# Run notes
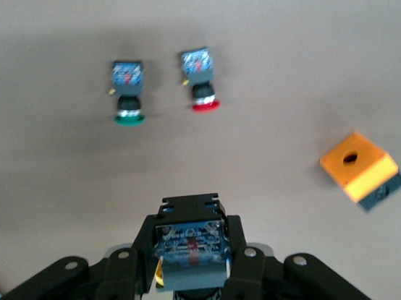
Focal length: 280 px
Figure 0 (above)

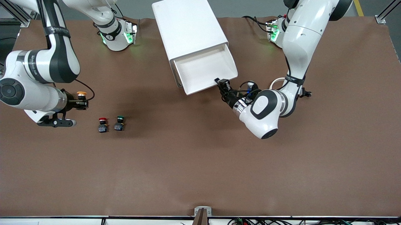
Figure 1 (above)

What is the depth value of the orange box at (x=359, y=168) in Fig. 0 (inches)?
14.9
